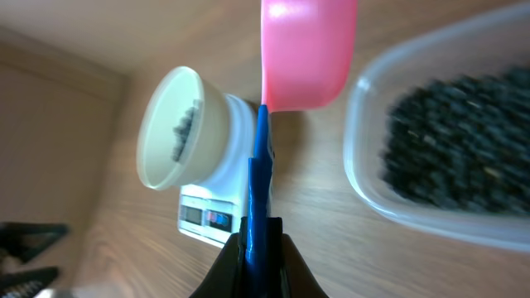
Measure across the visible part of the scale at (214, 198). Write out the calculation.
True size ≈ 20.5 cm
Opposite edges: (196, 238), (254, 113)
Size in the image = √((254 - 196)² + (238 - 113)²) = 138 px
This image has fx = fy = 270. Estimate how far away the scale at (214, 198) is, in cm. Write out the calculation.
Distance = focal length × true size / size in the image = 270 × 20.5 / 138 = 40.1 cm
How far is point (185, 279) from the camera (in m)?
0.428
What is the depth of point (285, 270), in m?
0.068
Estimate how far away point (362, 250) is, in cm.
23.8
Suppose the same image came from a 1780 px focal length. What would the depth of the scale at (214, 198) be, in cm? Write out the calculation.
Distance = focal length × true size / size in the image = 1780 × 20.5 / 138 = 264.4 cm
